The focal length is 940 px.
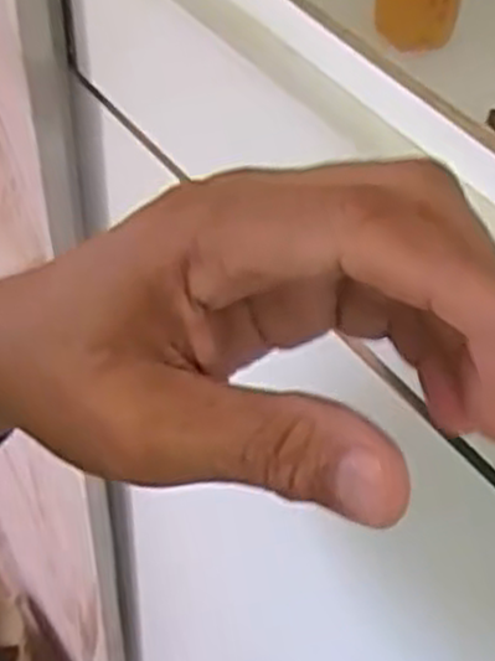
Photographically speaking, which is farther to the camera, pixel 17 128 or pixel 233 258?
pixel 17 128

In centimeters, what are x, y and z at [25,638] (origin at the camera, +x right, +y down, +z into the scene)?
(-32.3, 44.9, 141.2)

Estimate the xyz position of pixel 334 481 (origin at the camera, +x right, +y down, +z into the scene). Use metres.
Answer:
(0.020, 0.034, 0.211)

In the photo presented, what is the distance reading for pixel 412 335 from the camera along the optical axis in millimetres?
257

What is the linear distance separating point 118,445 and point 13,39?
1.349ft

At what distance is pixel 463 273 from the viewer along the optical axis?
0.627 feet

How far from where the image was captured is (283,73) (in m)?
0.405

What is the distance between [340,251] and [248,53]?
9.45 inches

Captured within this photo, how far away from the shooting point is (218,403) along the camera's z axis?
0.226m

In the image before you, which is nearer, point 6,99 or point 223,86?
point 223,86

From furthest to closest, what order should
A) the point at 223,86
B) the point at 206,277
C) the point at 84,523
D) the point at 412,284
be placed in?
the point at 84,523
the point at 223,86
the point at 206,277
the point at 412,284

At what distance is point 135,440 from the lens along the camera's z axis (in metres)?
0.229

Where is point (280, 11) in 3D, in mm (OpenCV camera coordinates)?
(15, -140, 405)

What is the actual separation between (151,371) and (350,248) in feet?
0.206

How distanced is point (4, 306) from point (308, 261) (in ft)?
0.345

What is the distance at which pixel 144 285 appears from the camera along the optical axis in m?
0.228

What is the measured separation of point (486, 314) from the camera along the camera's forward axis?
0.191m

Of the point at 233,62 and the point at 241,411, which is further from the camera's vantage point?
the point at 233,62

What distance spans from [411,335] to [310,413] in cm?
5.5

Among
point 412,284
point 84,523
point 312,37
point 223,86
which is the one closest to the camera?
point 412,284

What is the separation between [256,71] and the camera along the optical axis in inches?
16.38

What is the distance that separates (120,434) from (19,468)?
81.2cm

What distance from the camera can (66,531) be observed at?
1043 millimetres
